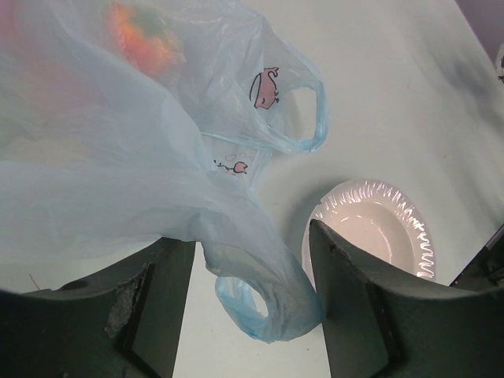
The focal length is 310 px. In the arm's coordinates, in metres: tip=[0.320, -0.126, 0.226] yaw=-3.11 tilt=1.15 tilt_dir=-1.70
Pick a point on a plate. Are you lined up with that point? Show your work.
Plate: pixel (368, 212)
Where the gripper would land if lowered straight down: (193, 245)
Gap right in the picture ≈ 0.234 m
Gap up in the picture ≈ 0.046 m
Picture right, in the arm's axes = (cos(yaw), sin(yaw)) = (cos(-3.11), sin(-3.11)) = (-1.000, -0.032)
Picture up, in the arm's axes = (-sin(yaw), cos(yaw)) = (0.032, -1.000)
Move = gap right × picture right + gap up × picture up = 0.234 × (-1.000, -0.032) + 0.046 × (0.032, -1.000) = (-0.233, -0.053) m
Goal = tip + move = (0.320, -0.126) + (-0.233, -0.053) = (0.087, -0.179) m
Distance to move = √((-0.233)² + (-0.053)²) = 0.239 m
Lined up (within 0.02 m)? 0.239 ≥ 0.02, so no
